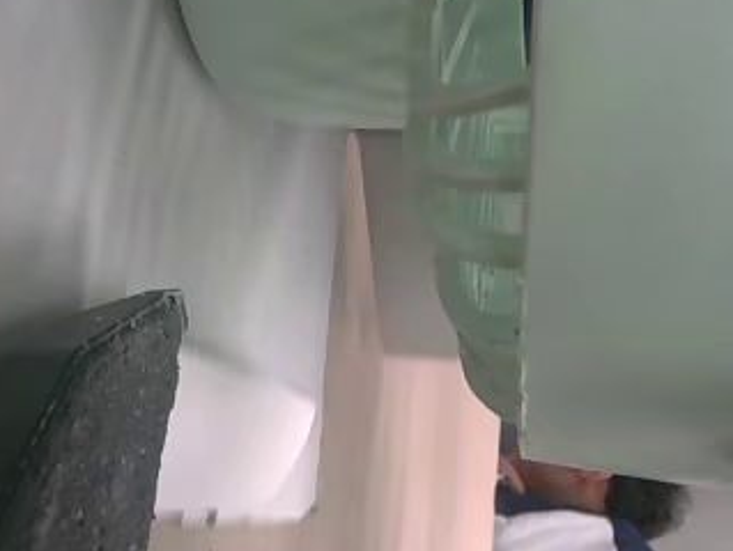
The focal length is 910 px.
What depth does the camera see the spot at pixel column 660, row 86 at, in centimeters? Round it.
about 6 centimeters
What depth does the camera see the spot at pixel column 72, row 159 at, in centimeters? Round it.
about 10 centimeters
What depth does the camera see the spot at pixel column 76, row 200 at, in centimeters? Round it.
about 10 centimeters
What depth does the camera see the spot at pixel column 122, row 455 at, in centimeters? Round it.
about 9 centimeters
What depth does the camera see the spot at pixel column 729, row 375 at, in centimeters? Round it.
about 8 centimeters
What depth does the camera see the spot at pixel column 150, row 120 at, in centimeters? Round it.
about 12 centimeters
